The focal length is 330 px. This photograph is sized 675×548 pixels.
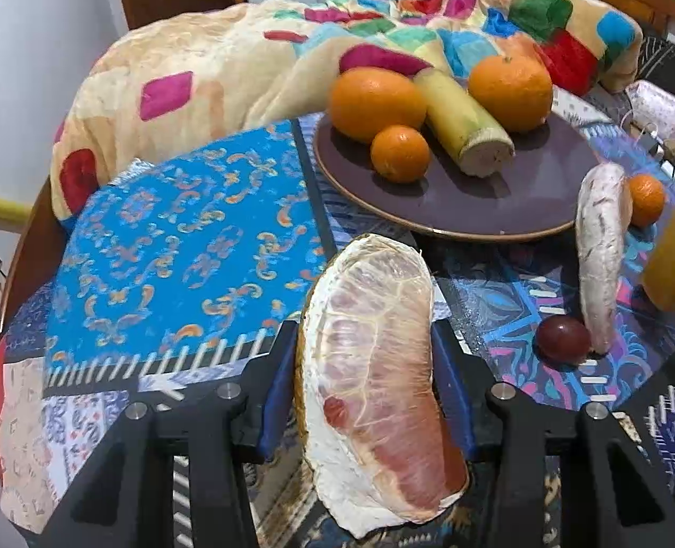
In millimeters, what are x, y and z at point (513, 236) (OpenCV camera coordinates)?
(77, -16, 128)

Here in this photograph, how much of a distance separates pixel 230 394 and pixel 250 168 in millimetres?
175

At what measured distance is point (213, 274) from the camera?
165mm

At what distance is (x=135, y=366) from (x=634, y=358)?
244 mm

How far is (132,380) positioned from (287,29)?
0.666 m

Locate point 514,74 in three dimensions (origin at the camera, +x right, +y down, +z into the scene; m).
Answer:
(0.116, -0.132, 0.164)

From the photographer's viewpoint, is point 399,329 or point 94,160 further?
point 94,160

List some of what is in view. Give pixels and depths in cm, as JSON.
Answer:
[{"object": "brown plate", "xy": [541, 191], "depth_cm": 16.4}, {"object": "colourful blanket", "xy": [271, 59], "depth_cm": 40.2}, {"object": "peeled pomelo segment", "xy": [377, 381], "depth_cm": 9.5}, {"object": "dark red grape", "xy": [562, 338], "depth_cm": 10.9}]

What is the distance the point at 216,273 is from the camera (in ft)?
0.542

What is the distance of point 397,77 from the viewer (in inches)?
6.90

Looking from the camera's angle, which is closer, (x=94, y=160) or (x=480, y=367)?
(x=480, y=367)

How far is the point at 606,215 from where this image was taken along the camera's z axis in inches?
3.91

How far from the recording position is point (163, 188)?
0.211 metres

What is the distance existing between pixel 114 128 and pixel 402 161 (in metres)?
0.504

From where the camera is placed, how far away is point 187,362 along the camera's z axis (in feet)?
0.449

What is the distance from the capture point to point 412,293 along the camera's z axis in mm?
118

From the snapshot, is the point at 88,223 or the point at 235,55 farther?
the point at 235,55

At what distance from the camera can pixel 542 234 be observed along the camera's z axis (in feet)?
0.415
